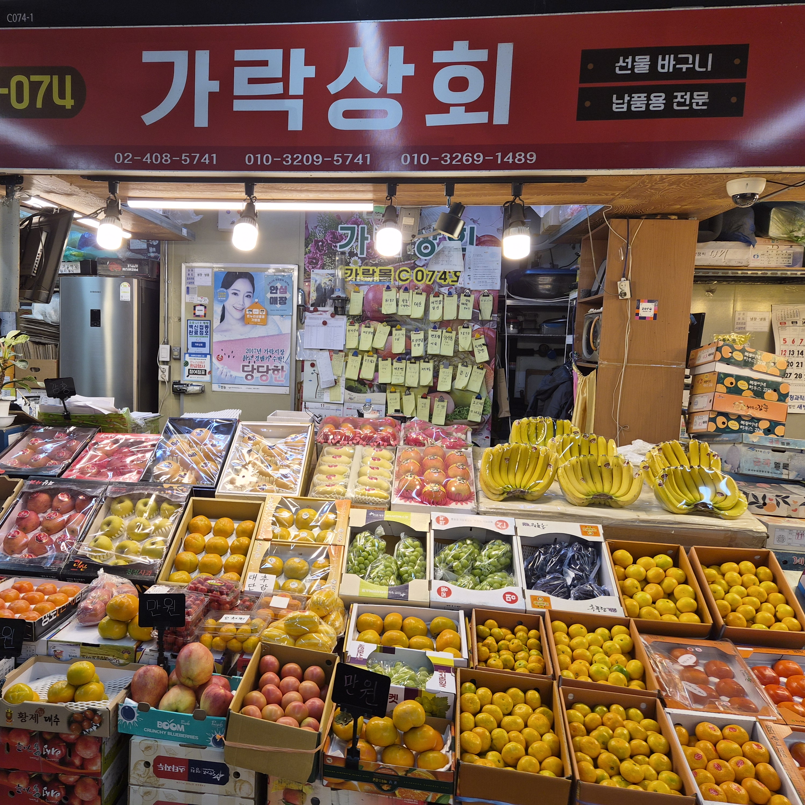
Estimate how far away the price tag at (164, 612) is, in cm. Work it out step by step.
Edges: (138, 610), (185, 610)
Actual size ≈ 14.5 cm
Size in the image = 185 - 138 = 47 px
Focal length ≈ 710 px
Depth = focal length * actual size / size in the image = 710 * 14.5 / 47 = 219.0 cm
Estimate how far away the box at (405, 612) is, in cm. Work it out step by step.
Edges: (345, 630), (467, 640)
Actual size ≈ 36.9 cm
Size in the image = sqrt((467 - 345)^2 + (640 - 630)^2) = 122 px
Depth = focal length * actual size / size in the image = 710 * 36.9 / 122 = 214.7 cm
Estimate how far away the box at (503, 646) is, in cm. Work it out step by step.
Edges: (472, 646), (549, 646)
Actual size ≈ 23.1 cm
Size in the image = 549 - 472 = 77 px
Depth = focal length * actual size / size in the image = 710 * 23.1 / 77 = 213.0 cm
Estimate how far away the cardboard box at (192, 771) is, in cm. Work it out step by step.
Edges: (129, 759), (256, 775)
Actual size ≈ 35.5 cm
Size in the image = sqrt((256 - 129)^2 + (775 - 759)^2) = 128 px
Depth = focal length * actual size / size in the image = 710 * 35.5 / 128 = 196.9 cm
